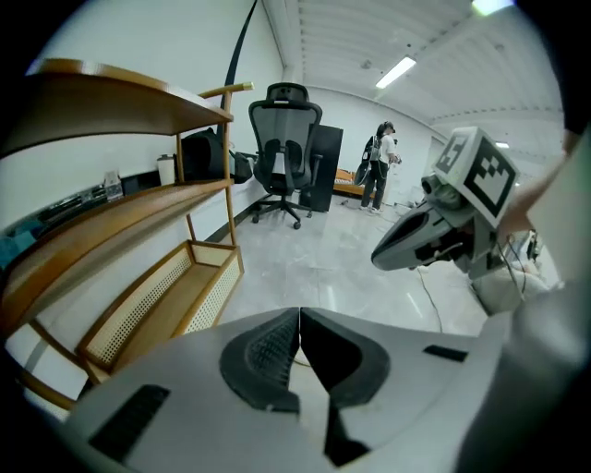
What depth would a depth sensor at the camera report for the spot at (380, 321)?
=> 52.9 centimeters.
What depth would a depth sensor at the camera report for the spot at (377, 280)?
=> 78.3 centimeters.
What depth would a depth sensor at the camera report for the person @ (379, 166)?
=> 180.0 centimeters.
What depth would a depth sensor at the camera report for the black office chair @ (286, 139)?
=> 93.1 centimeters.
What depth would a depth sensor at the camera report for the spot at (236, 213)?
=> 114.8 centimeters.
